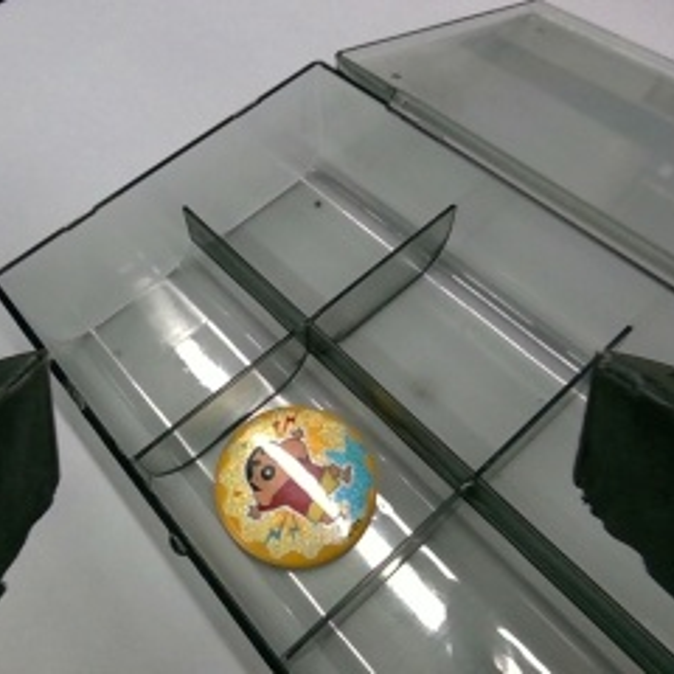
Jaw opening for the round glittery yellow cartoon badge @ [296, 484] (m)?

Around 0.042 meters, I'd say.

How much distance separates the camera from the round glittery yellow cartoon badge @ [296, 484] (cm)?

It's about 16.3 centimeters away.

